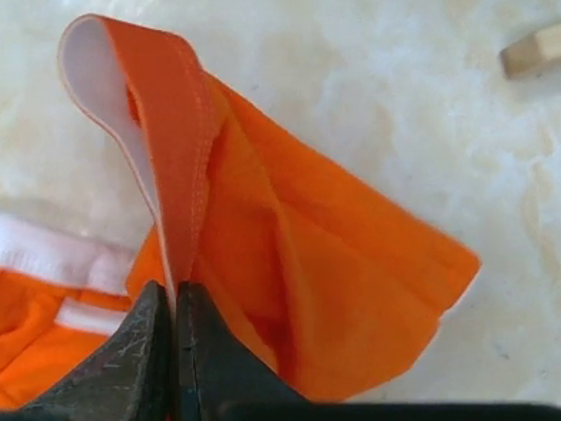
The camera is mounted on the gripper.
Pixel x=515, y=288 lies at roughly 258mm from the camera.
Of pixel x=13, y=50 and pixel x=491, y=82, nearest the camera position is pixel x=13, y=50.
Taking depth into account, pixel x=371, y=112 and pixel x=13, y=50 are 137mm apart.
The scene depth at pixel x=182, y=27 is 231mm.
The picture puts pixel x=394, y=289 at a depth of 228mm.
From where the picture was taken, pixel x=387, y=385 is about 240mm away.
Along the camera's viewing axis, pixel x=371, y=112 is 249mm out.
